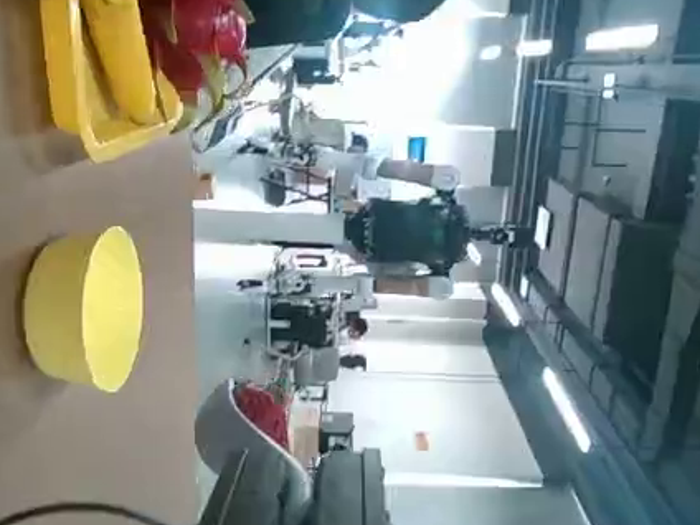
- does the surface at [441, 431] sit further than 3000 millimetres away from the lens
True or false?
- true
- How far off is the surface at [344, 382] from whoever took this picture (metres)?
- approx. 7.071 metres
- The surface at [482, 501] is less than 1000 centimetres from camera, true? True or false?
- true
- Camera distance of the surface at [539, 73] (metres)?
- approx. 6.588 metres
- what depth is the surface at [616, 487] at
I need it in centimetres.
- approx. 499.1 centimetres
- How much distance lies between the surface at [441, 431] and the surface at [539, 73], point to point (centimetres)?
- approx. 382.7 centimetres
